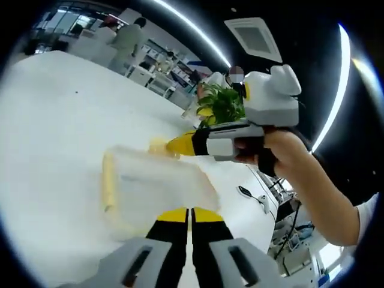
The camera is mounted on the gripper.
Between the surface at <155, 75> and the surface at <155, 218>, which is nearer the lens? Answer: the surface at <155, 218>
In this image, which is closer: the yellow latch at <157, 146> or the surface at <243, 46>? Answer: the yellow latch at <157, 146>
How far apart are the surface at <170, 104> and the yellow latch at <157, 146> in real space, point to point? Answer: 86.5 cm
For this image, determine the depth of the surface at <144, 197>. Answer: 19.3 cm
